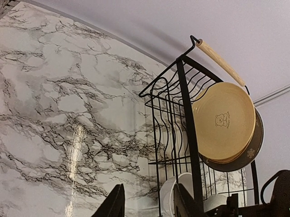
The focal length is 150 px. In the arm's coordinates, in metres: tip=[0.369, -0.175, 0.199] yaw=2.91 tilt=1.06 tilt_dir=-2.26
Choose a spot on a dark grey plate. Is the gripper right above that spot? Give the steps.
Dark grey plate: at (255, 147)
Where the gripper would land: (80, 183)
Gap right in the image ≈ 0.342 m
Gap up in the image ≈ 0.066 m
Image right, in the arm's axes = (cos(yaw), sin(yaw)) = (cos(2.91), sin(2.91)) = (-0.973, 0.230)
Image up, in the arm's axes = (-sin(yaw), cos(yaw)) = (-0.230, -0.973)
Move = gap right × image right + gap up × image up = 0.342 × (-0.973, 0.230) + 0.066 × (-0.230, -0.973) = (-0.348, 0.014) m
New position = tip + move = (0.369, -0.175) + (-0.348, 0.014) = (0.021, -0.161) m
Distance to move = √((-0.348)² + 0.014²) = 0.348 m
Lined up (within 0.02 m)? 0.348 ≥ 0.02, so no
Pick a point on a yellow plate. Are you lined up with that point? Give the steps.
Yellow plate: at (224, 122)
Where the gripper would land: (80, 183)
Gap right in the image ≈ 0.288 m
Gap up in the image ≈ 0.143 m
Image right, in the arm's axes = (cos(yaw), sin(yaw)) = (cos(2.91), sin(2.91)) = (-0.973, 0.230)
Image up, in the arm's axes = (-sin(yaw), cos(yaw)) = (-0.230, -0.973)
Move = gap right × image right + gap up × image up = 0.288 × (-0.973, 0.230) + 0.143 × (-0.230, -0.973) = (-0.313, -0.073) m
New position = tip + move = (0.369, -0.175) + (-0.313, -0.073) = (0.056, -0.248) m
Distance to move = √((-0.313)² + (-0.073)²) = 0.321 m
Lined up (within 0.02 m)? 0.321 ≥ 0.02, so no
